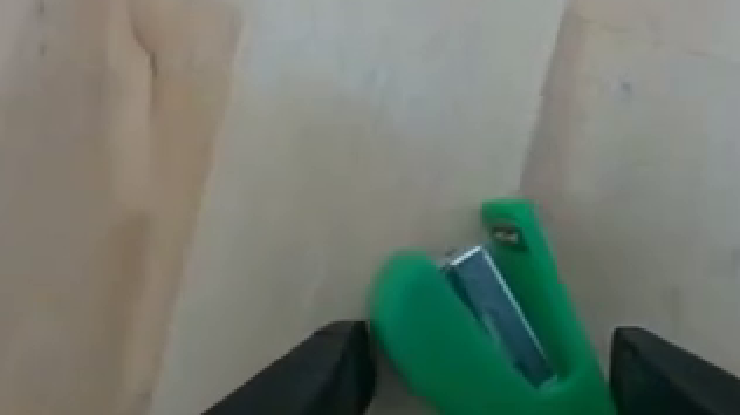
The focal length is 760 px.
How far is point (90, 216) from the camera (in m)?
0.115
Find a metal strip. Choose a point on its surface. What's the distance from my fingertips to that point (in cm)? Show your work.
Where the fingertips would meet: at (484, 359), depth ≈ 11.0 cm
Metal strip: at (504, 315), depth ≈ 10.5 cm
Forward = object depth - fingertip depth = 10.5 - 11.0 = -0.5 cm
Right of the fingertips ≈ 0.2 cm
Down from the fingertips ≈ -0.7 cm
Distance = √(forward² + right² + down²) = √((-0.5)² + 0.2² + (-0.7)²) = 0.9 cm
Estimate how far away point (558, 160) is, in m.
0.125
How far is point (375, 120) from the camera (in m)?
0.120
